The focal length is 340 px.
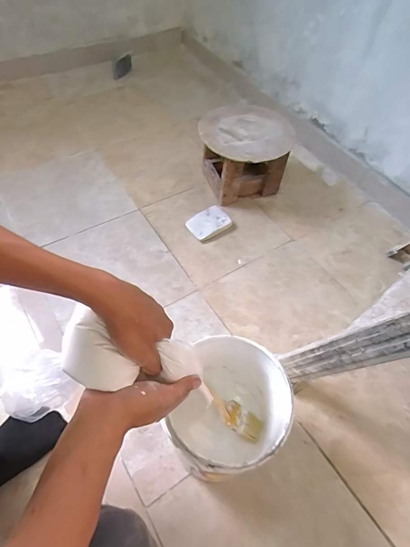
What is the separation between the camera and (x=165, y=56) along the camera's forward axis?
1.260 m

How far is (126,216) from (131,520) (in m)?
0.681

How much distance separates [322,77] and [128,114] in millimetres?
601

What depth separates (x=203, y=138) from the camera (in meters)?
0.807

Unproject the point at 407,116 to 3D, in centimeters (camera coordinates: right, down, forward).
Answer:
(49.7, -38.5, 82.9)

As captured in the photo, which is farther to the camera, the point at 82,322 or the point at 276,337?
the point at 276,337

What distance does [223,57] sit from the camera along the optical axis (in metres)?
1.209

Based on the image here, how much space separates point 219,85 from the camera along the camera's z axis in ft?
3.933

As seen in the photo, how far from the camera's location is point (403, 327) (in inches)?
15.13

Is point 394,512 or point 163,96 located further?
point 163,96

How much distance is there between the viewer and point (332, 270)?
32.57 inches

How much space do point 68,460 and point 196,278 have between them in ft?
1.714

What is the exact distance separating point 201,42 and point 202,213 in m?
0.814

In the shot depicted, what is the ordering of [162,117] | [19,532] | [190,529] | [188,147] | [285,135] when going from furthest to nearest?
[162,117] → [188,147] → [285,135] → [190,529] → [19,532]

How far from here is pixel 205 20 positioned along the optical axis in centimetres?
121.1

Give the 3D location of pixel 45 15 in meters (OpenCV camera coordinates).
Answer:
(-0.512, -0.827, 1.079)

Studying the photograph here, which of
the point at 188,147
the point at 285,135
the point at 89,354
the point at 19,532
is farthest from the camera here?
the point at 188,147

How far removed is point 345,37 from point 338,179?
362 millimetres

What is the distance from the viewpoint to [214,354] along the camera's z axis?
0.561 m

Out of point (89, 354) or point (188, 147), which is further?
point (188, 147)

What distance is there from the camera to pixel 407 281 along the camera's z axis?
0.536 m

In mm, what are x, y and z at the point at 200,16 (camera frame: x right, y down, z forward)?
(-17, -923, 1211)

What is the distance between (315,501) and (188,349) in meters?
0.386
